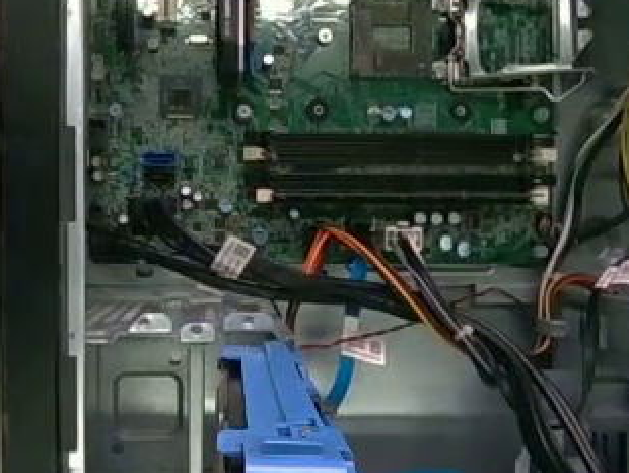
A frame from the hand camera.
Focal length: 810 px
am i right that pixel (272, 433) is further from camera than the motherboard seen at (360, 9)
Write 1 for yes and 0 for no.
0
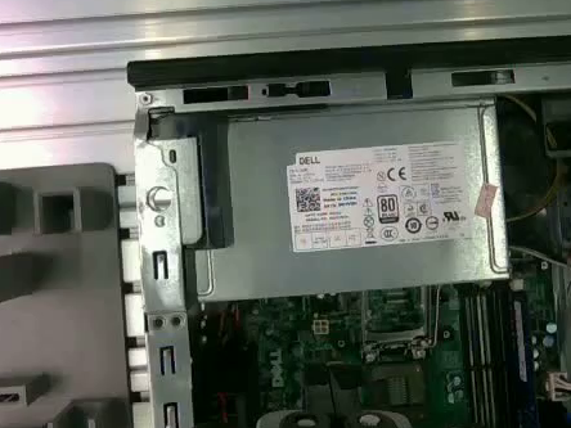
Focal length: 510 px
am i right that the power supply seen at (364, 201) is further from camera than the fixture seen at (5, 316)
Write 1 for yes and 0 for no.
0
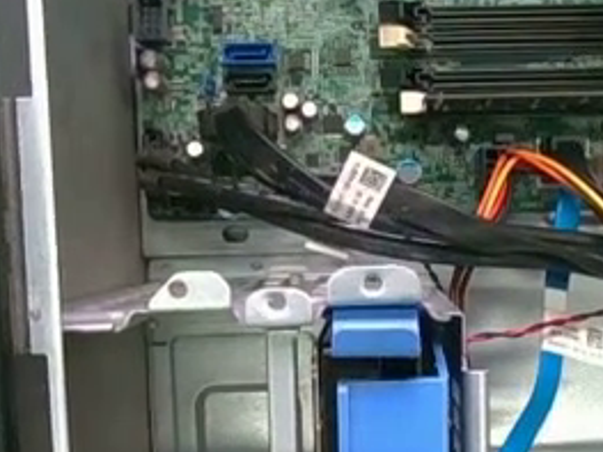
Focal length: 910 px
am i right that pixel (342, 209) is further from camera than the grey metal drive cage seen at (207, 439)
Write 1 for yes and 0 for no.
0
